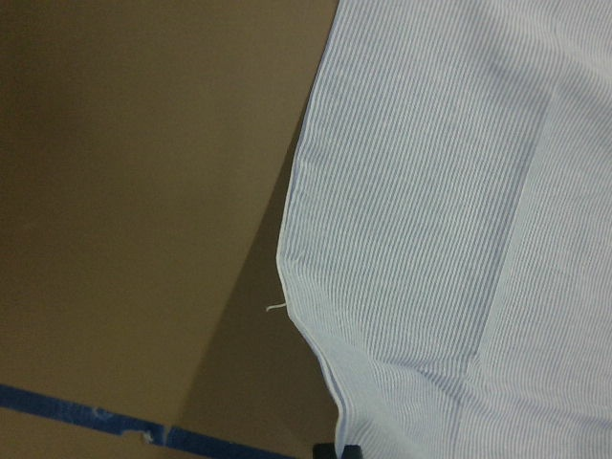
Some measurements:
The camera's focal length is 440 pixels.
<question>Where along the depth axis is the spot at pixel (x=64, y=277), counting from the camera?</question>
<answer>around 20.7 centimetres</answer>
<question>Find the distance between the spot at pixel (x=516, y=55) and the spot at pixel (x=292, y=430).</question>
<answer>around 24.3 centimetres</answer>
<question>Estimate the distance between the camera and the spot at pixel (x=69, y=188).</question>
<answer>around 20.7 centimetres</answer>
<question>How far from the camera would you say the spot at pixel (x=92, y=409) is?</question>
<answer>around 21.1 centimetres</answer>
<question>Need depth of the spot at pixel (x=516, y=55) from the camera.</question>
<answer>around 25.5 centimetres</answer>
